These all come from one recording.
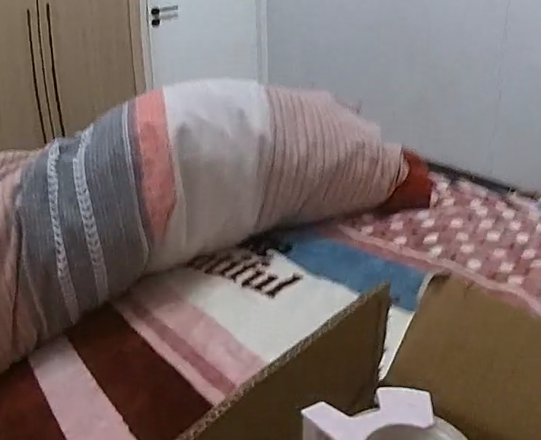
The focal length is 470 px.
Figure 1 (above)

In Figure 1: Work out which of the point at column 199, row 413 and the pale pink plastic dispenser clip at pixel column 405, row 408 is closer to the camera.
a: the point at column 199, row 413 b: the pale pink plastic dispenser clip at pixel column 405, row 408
b
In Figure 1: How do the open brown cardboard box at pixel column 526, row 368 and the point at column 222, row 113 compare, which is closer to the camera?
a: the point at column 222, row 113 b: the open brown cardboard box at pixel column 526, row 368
b
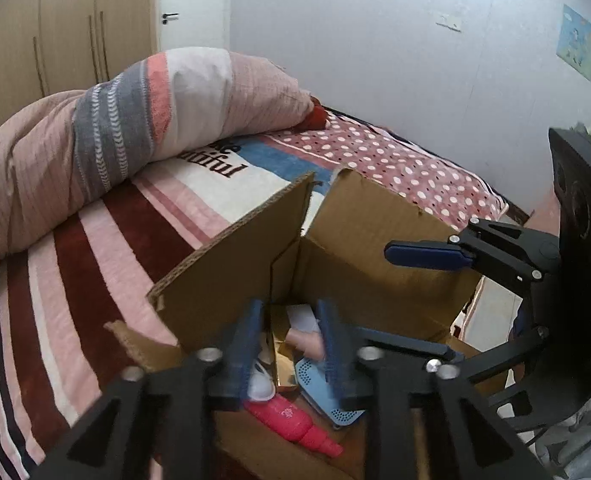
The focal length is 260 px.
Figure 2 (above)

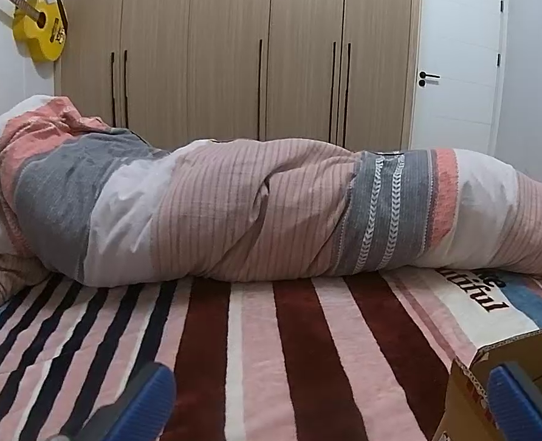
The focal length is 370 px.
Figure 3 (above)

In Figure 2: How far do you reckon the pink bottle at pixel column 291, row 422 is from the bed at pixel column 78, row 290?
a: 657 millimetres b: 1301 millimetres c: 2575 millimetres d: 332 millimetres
d
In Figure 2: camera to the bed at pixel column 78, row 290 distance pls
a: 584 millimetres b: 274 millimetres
b
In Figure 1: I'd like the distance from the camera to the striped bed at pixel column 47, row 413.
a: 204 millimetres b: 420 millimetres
b
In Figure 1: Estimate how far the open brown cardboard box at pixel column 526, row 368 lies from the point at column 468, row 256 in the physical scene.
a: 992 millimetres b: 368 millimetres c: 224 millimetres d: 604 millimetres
b
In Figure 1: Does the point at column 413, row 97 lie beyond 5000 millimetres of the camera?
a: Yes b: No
b
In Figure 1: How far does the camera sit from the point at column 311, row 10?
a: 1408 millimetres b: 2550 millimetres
b
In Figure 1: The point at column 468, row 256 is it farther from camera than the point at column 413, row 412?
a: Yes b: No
a
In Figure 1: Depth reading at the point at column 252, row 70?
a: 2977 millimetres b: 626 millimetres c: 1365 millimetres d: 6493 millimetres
a
